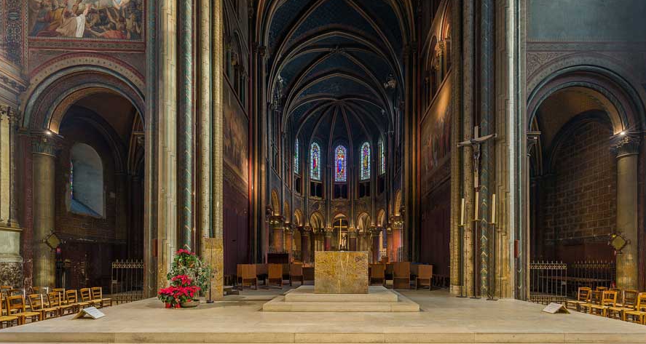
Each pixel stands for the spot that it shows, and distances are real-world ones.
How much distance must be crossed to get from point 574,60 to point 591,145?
463 cm

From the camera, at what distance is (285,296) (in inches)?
460

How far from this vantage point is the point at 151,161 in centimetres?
1485

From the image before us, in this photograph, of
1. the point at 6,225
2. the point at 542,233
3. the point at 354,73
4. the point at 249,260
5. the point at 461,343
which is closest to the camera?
the point at 461,343

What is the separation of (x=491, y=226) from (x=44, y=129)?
1376 centimetres

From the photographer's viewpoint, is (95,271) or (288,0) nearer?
(95,271)

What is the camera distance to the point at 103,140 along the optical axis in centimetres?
2145

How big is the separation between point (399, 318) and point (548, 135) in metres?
14.5

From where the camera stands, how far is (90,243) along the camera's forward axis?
20068mm

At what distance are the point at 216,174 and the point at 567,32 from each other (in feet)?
40.4

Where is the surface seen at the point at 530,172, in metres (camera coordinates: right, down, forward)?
(9.23, 0.03, 22.49)

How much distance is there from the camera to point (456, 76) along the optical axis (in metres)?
16.6

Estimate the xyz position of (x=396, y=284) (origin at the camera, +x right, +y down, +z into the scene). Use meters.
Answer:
(2.92, 4.46, 20.22)

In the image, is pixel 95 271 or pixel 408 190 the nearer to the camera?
pixel 95 271

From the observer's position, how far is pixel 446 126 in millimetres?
20621

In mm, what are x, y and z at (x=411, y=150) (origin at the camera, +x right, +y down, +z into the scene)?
(5231, -1241, 29996)

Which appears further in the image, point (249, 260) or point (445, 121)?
point (249, 260)

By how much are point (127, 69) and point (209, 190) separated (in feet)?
14.5

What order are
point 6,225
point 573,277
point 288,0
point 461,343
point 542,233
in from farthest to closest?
point 288,0, point 542,233, point 573,277, point 6,225, point 461,343

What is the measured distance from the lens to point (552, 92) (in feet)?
52.8

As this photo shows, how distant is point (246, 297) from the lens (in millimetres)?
14711

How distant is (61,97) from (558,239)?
19.2 metres

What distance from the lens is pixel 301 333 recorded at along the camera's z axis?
8.29 metres
